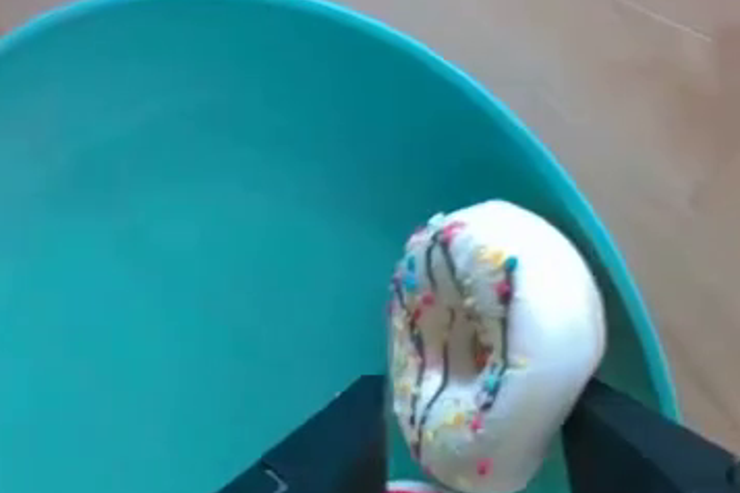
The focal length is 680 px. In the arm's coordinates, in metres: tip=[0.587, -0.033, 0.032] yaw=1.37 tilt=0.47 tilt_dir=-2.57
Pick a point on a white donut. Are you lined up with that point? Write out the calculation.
White donut: at (498, 324)
Going straight down, the gripper lands at: (489, 411)
Gap right in the picture ≈ 0.005 m
Gap up in the picture ≈ 0.014 m
Picture right, in the arm's axes = (cos(yaw), sin(yaw)) = (cos(1.37), sin(1.37)) = (0.199, 0.980)
Picture up, in the arm's axes = (-sin(yaw), cos(yaw)) = (-0.980, 0.199)
Move = gap right * picture right + gap up * picture up = 0.005 * (0.199, 0.980) + 0.014 * (-0.980, 0.199) = (-0.013, 0.008) m
Goal = tip + move = (0.587, -0.033) + (-0.013, 0.008) = (0.574, -0.025) m
Distance to move = sqrt((-0.013)^2 + 0.008^2) = 0.015 m
Lined up (within 0.02 m)? 0.015 < 0.02, so yes
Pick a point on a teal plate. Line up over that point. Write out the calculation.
Teal plate: at (148, 195)
Going straight down, the gripper lands at: (489, 411)
Gap right in the picture ≈ -0.088 m
Gap up in the picture ≈ 0.040 m
Picture right, in the arm's axes = (cos(yaw), sin(yaw)) = (cos(1.37), sin(1.37)) = (0.199, 0.980)
Picture up, in the arm's axes = (-sin(yaw), cos(yaw)) = (-0.980, 0.199)
Move = gap right * picture right + gap up * picture up = -0.088 * (0.199, 0.980) + 0.040 * (-0.980, 0.199) = (-0.057, -0.078) m
Goal = tip + move = (0.587, -0.033) + (-0.057, -0.078) = (0.530, -0.111) m
Distance to move = sqrt((-0.057)^2 + (-0.078)^2) = 0.097 m
Lined up already (within 0.02 m)? 0.097 >= 0.02, so no
